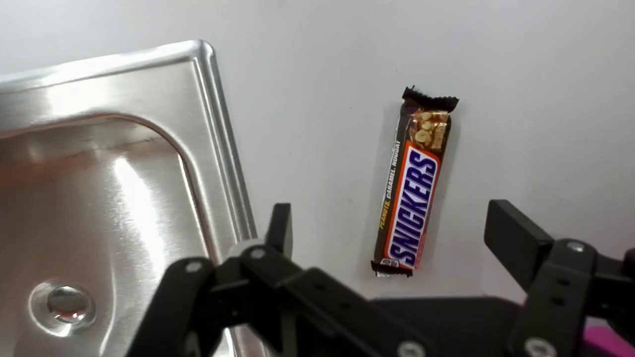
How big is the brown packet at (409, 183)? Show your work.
True span ≈ 11.9 cm
Endpoints: (388, 275), (430, 97)
Span in the image = √((430 - 388)² + (275 - 97)²) = 183 px
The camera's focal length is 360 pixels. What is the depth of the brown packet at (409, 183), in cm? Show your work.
Depth = focal length × true span / span in the image = 360 × 11.9 / 183 = 23.4 cm
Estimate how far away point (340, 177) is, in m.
0.247
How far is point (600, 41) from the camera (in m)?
0.232
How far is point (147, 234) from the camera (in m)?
0.251
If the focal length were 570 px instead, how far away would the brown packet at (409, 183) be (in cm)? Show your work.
Depth = focal length × true span / span in the image = 570 × 11.9 / 183 = 37.1 cm
